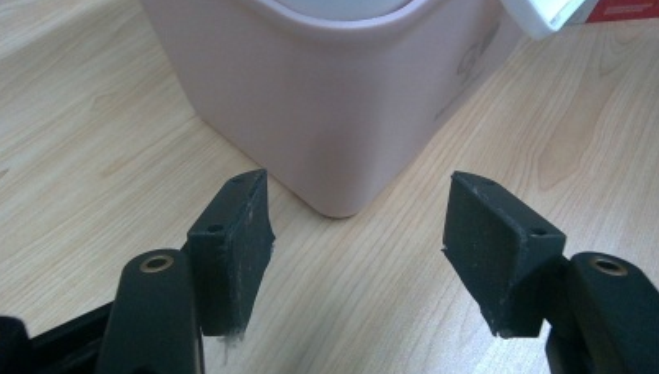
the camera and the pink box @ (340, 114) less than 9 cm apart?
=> No
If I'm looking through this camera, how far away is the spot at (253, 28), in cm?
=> It's 12.5 cm away.
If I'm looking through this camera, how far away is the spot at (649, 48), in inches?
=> Estimated at 11.2 in.
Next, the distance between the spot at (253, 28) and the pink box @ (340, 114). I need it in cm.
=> Straight line: 4.3 cm.
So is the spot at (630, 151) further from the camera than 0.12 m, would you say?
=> Yes
